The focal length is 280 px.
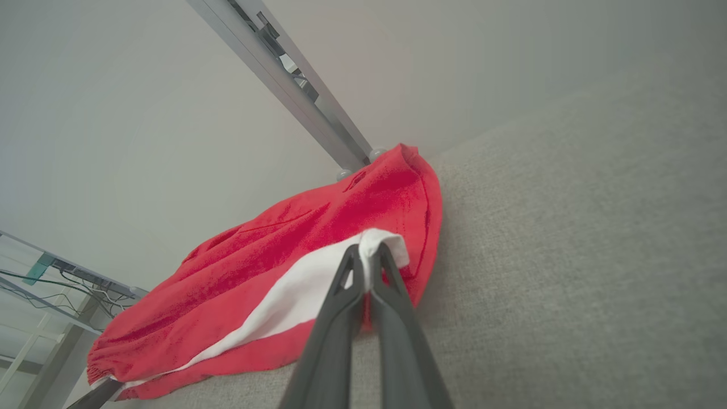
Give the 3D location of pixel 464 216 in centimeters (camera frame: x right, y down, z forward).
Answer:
(7.6, 0.9, 20.3)

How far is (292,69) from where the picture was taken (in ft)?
1.272

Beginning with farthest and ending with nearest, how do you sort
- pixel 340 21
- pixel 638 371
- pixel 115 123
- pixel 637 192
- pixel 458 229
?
pixel 115 123 → pixel 340 21 → pixel 458 229 → pixel 637 192 → pixel 638 371

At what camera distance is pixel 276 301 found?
0.509 ft

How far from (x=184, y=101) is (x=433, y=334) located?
479mm

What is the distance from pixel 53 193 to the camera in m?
0.640

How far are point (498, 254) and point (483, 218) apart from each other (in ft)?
0.105

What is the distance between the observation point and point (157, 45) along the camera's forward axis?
36.7cm

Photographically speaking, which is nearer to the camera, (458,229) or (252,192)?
(458,229)

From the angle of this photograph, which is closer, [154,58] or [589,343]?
[589,343]

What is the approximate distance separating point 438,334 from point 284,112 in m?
0.382

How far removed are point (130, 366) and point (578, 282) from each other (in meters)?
0.320

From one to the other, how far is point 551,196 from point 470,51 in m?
0.247

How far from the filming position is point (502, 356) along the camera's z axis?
12.9 cm

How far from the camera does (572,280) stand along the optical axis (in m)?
0.134

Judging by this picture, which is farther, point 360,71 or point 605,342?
point 360,71

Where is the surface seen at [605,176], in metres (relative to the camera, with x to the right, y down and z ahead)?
(0.146, -0.016, 0.161)

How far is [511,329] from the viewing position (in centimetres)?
13.5

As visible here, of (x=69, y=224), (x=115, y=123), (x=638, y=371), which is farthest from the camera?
(x=69, y=224)

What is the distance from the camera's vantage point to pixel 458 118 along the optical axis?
41.0cm

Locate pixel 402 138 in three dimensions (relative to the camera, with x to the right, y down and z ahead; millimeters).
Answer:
(67, -106, 453)

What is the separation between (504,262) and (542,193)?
56 millimetres

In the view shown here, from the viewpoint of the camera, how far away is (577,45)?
1.028 ft
